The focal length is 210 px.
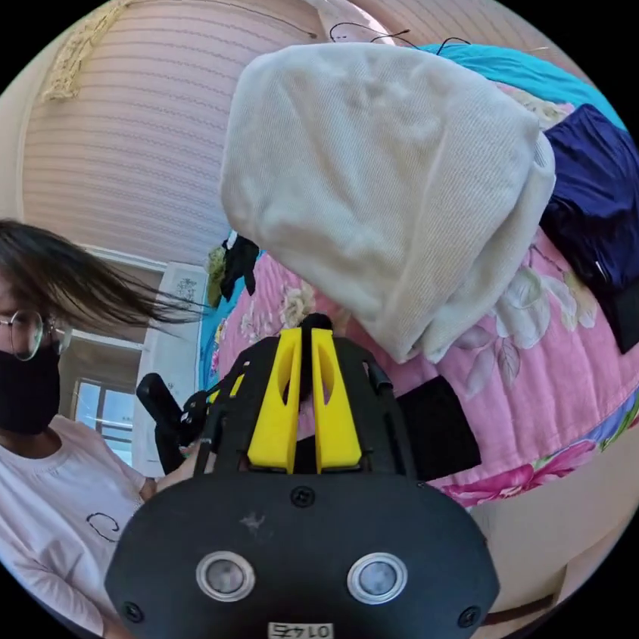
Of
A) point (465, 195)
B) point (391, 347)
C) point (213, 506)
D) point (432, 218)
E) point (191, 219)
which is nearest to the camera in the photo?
point (213, 506)

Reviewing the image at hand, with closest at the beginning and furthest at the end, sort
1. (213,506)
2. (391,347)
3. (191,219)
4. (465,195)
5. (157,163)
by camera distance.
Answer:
(213,506), (465,195), (391,347), (157,163), (191,219)

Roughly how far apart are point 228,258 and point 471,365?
1.190 metres

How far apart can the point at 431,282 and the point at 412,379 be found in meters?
0.162

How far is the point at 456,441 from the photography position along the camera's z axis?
182 mm

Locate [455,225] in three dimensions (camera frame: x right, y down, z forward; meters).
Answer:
(0.076, -0.052, 0.100)

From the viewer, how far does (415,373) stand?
24.5 cm

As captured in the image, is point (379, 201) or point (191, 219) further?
point (191, 219)

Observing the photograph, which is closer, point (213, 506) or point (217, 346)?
point (213, 506)

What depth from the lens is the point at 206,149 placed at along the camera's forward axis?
106.8 centimetres

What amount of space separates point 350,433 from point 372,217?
0.154 meters

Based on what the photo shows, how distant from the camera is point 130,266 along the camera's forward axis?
1.481m

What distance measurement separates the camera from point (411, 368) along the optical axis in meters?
0.250

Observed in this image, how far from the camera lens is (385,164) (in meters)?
0.129

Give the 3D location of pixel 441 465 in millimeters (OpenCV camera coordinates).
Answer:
(142, 162, 186)

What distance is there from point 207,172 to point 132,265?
112.7 cm

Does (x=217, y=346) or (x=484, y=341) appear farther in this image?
(x=217, y=346)

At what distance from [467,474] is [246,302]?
818 millimetres

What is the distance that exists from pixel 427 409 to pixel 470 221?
0.205m

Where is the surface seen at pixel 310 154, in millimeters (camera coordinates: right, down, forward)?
(-5, -137, 146)

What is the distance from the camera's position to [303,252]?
0.215 m

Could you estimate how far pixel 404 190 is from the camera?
5.11 inches

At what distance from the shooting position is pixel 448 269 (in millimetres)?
113
